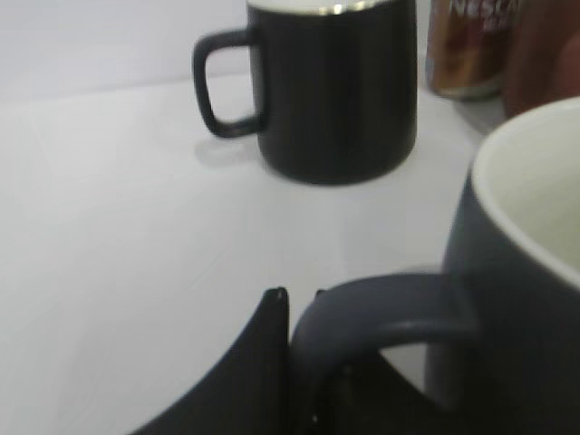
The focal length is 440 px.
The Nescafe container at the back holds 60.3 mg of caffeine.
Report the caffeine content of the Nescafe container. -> 60.3 mg
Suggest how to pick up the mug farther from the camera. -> Grip it by its handle
Roughly how far is point 21,40 from the black cup at pixel 507,299 in the actual scene? -> 40 cm
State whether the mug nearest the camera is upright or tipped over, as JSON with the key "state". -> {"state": "upright"}
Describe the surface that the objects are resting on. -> A plain white surface
